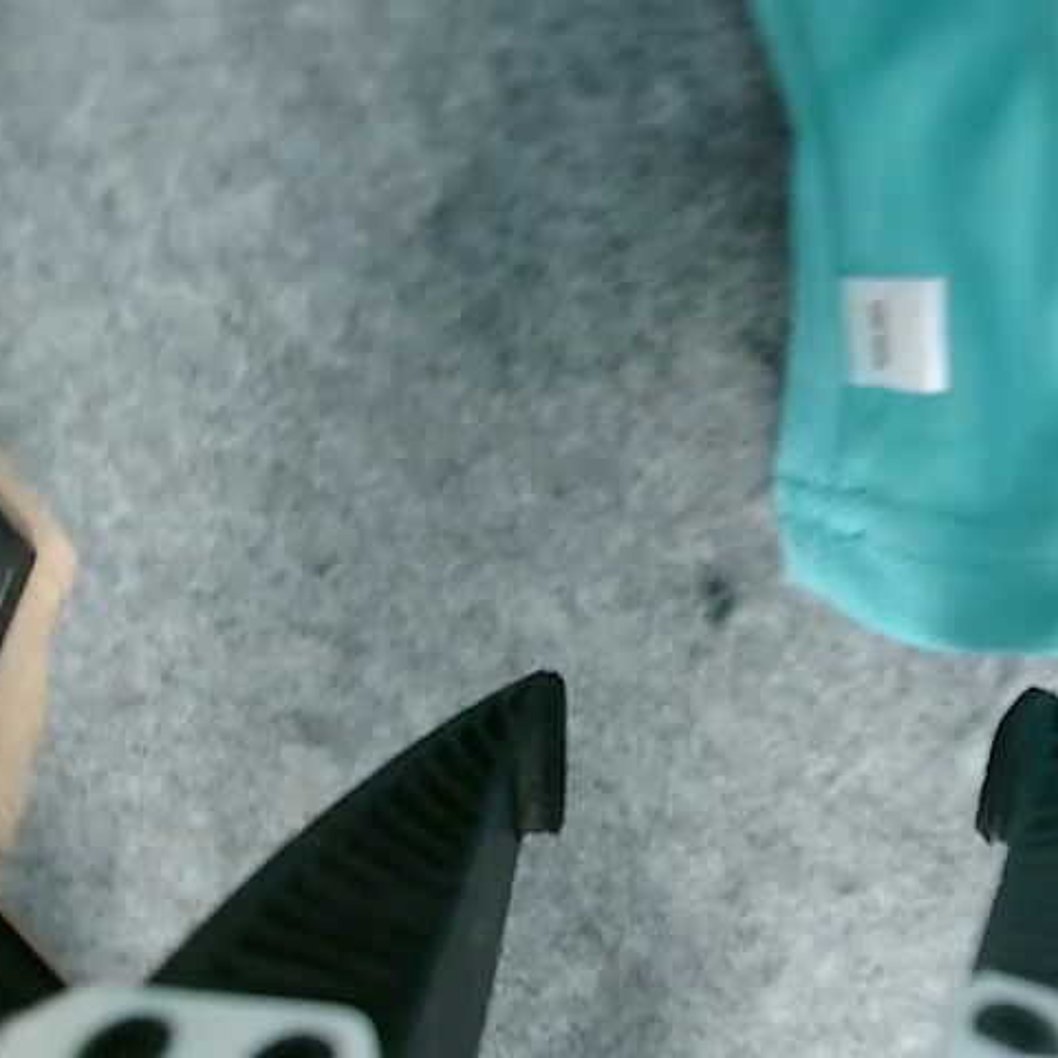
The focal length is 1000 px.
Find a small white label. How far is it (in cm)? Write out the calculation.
Location: (893, 336)
Edges: (894, 278), (894, 389)
Size in pixels = 389 − 278 = 111 px
Actual size ≈ 1.7 cm
Distance = focal length × actual size ÷ size in pixels = 1000 × 1.7 ÷ 111 = 15.3 cm
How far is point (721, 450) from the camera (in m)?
0.165
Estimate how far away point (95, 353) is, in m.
0.161
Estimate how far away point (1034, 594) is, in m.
0.157
